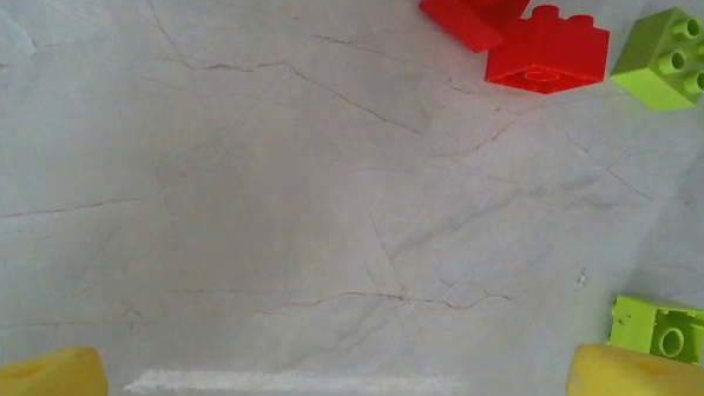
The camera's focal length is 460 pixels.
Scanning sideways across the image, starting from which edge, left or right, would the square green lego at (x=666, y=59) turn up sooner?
right
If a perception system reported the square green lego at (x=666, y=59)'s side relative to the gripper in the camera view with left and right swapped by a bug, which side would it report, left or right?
left
